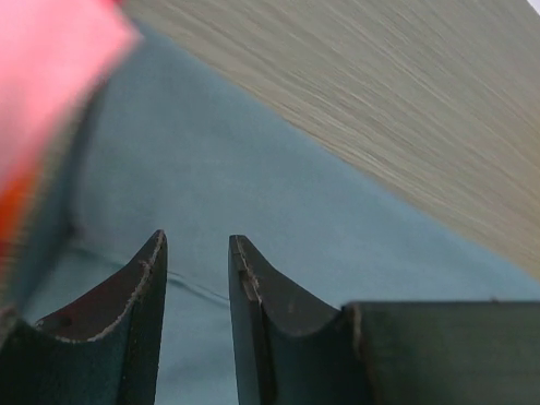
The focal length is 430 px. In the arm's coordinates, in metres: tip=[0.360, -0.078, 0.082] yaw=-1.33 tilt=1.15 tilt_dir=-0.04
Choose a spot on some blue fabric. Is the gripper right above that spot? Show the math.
Blue fabric: pixel (189, 157)
Spot straight below the gripper: (128, 252)
Error right in the image ≈ 0.031 m
Error up in the image ≈ 0.051 m
Image right, in the arm's axes = (cos(yaw), sin(yaw)) = (cos(-1.33), sin(-1.33)) = (0.238, -0.971)
Image up, in the arm's axes = (-sin(yaw), cos(yaw)) = (0.971, 0.238)
Move = error right * image right + error up * image up = 0.031 * (0.238, -0.971) + 0.051 * (0.971, 0.238) = (0.057, -0.018) m
New position = tip + move = (0.360, -0.078) + (0.057, -0.018) = (0.417, -0.096) m
Length of the move = sqrt(0.057^2 + (-0.018)^2) = 0.060 m
Lined up (within 0.02 m)? 0.060 >= 0.02, so no
